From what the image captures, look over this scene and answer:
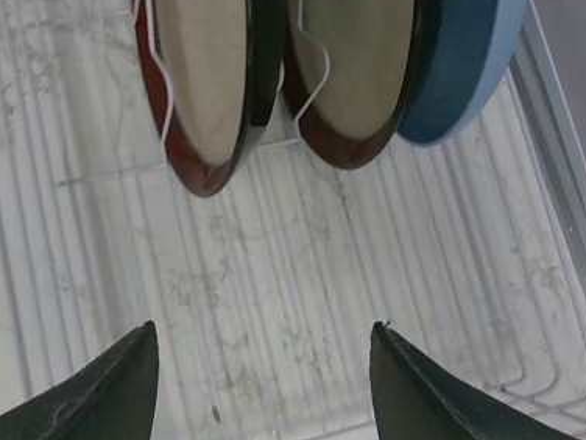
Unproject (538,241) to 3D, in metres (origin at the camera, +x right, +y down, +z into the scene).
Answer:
(0.179, 0.016, 0.452)

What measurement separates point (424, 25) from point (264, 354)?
0.23 metres

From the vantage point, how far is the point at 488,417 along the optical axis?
0.09 m

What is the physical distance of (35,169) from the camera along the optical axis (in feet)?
1.31

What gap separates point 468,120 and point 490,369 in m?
0.19

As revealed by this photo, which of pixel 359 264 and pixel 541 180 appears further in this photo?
pixel 541 180

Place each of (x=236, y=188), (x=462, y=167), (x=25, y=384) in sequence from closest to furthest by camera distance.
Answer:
1. (x=25, y=384)
2. (x=236, y=188)
3. (x=462, y=167)

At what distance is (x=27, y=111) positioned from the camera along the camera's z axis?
40.8cm

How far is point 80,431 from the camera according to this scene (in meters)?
0.09

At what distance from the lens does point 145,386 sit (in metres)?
0.13

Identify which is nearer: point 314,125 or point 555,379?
point 314,125

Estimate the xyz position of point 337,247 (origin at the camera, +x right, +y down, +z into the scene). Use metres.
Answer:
(0.030, 0.019, 0.424)

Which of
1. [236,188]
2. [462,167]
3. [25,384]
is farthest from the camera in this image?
[462,167]

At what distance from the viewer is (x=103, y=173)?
1.336 feet

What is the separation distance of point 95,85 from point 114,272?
0.13 metres

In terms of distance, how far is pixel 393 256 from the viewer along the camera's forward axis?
1.411 feet

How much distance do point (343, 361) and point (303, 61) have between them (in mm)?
196

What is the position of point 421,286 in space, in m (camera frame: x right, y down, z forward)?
(0.090, 0.047, 0.428)

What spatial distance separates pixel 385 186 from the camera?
1.446ft

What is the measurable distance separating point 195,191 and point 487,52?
169 mm

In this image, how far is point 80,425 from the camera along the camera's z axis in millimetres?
86

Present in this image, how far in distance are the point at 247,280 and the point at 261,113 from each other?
0.498 feet

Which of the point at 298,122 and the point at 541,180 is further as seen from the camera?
the point at 541,180
